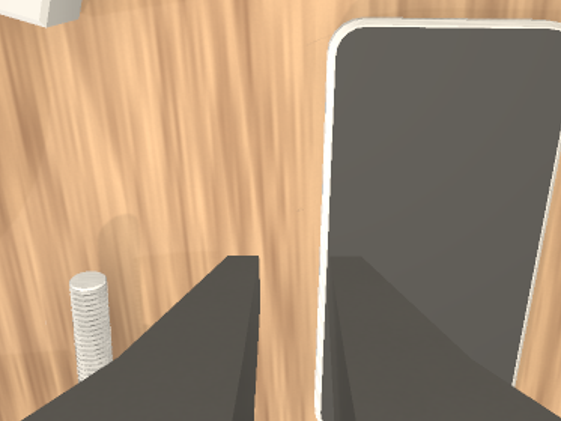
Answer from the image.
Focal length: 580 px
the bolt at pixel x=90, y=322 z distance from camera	18.9 cm.
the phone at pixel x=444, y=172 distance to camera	17.6 cm.
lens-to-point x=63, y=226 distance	19.4 cm.
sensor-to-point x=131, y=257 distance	19.8 cm.
